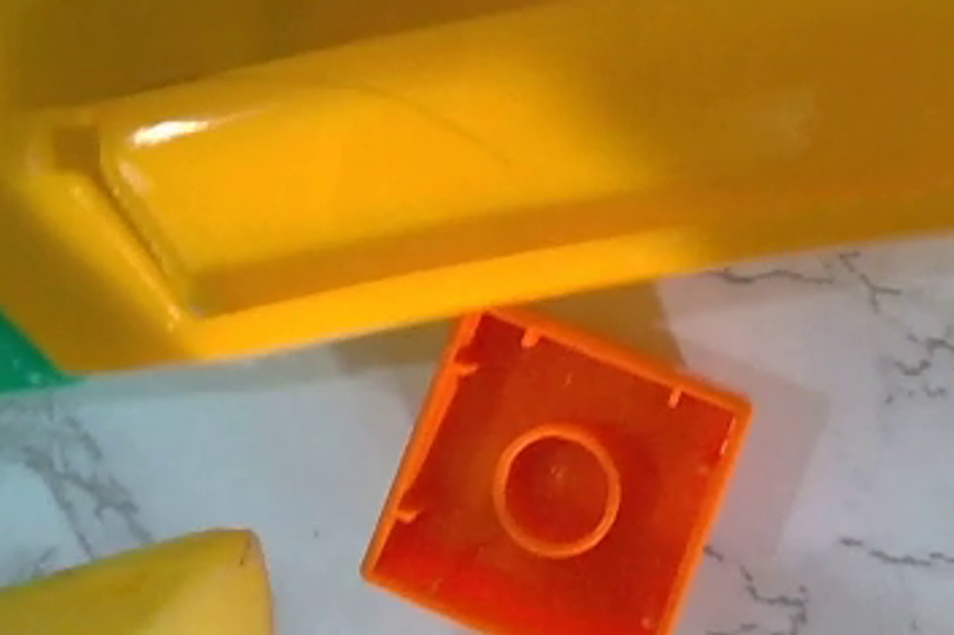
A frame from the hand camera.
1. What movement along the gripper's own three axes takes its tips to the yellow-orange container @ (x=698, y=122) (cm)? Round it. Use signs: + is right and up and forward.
+1, +4, +1
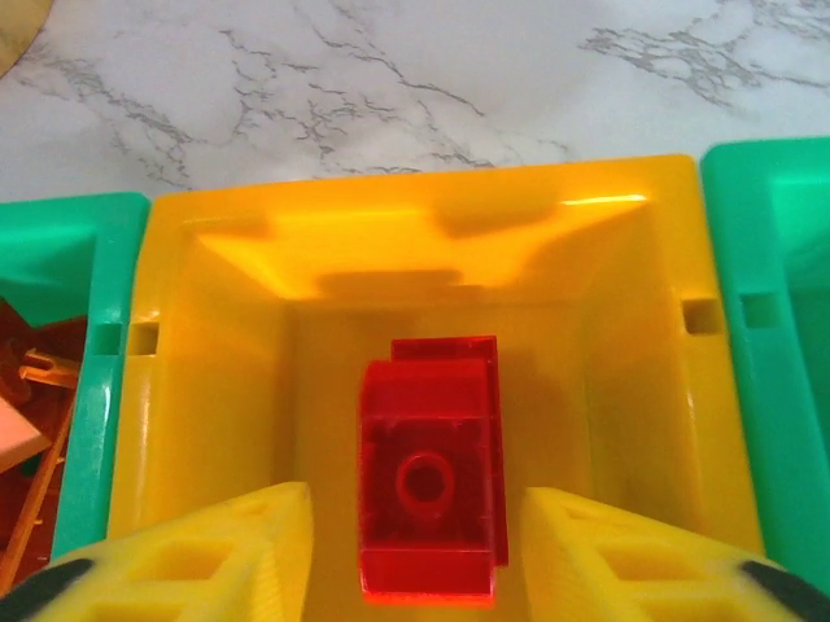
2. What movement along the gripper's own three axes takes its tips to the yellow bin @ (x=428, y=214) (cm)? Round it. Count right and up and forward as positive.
+0, +5, +4
